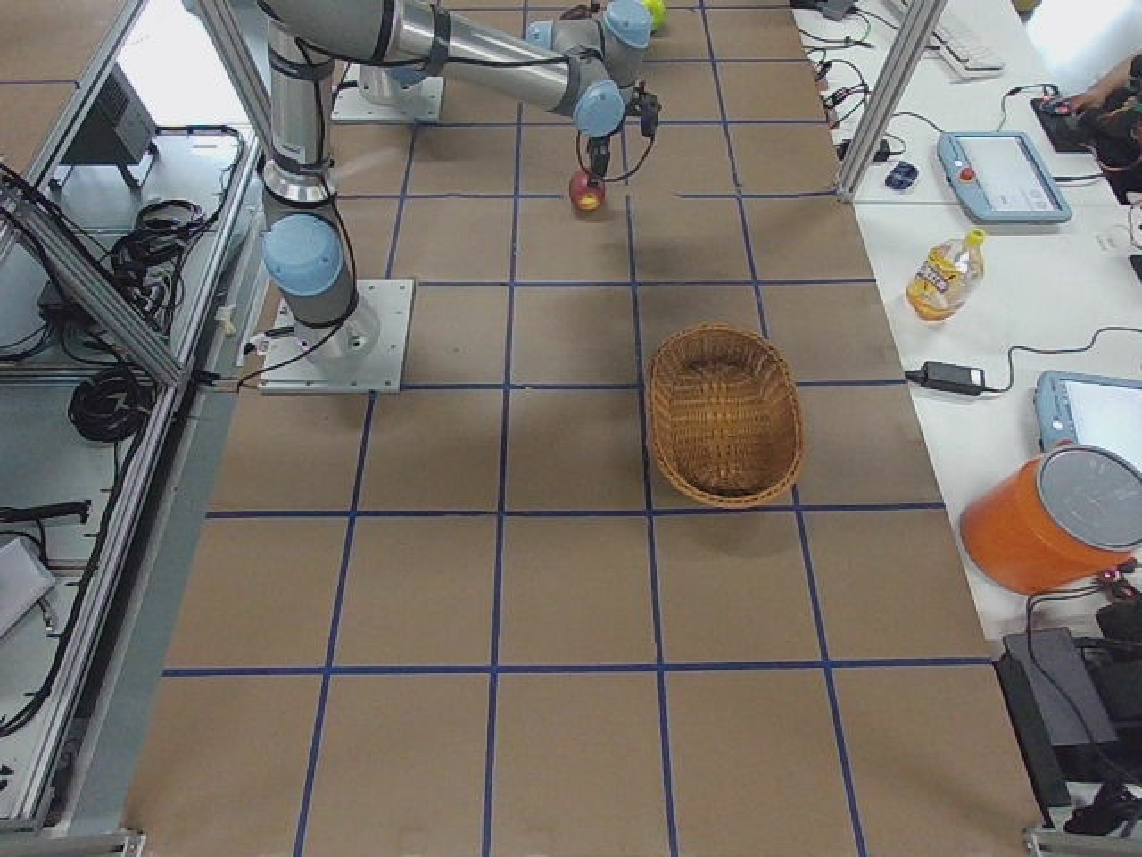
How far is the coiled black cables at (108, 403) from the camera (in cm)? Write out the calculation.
Opposite edges: (91, 438), (126, 368)
Physical size ≈ 22.0 cm
Apparent size = √((126 - 91)² + (438 - 368)²) = 78 px
Focal length ≈ 660 px
Depth = focal length × physical size / apparent size = 660 × 22.0 / 78 = 186.2 cm
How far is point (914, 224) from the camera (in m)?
1.48
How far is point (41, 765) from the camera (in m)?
1.48
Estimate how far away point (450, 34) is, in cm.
81.6
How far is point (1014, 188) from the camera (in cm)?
149.2
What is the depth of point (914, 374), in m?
1.26
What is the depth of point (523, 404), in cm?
115.9
